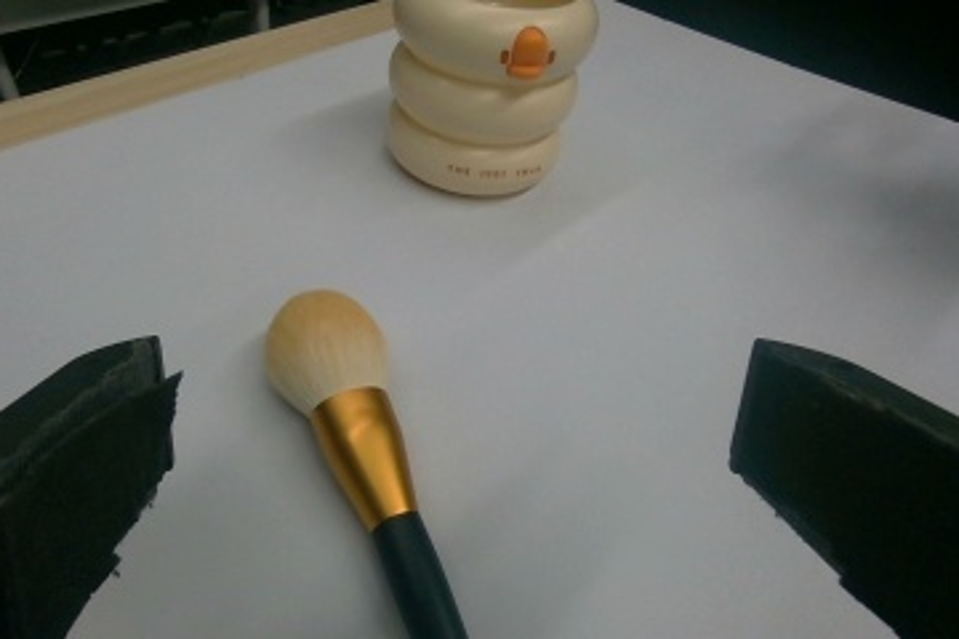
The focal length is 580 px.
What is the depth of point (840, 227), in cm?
34.3
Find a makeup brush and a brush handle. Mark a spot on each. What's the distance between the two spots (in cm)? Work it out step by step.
Makeup brush: pixel (326, 350), depth ≈ 20.9 cm
Brush handle: pixel (414, 568), depth ≈ 17.4 cm
Difference in the image plane ≈ 7.1 cm
Depth difference = 20.9 - 17.4 = 3.5 cm
Distance = √(difference in the image plane² + depth difference²) = √(7.1² + 3.5²) = 7.9 cm
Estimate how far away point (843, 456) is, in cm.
6.5
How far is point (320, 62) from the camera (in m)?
0.428
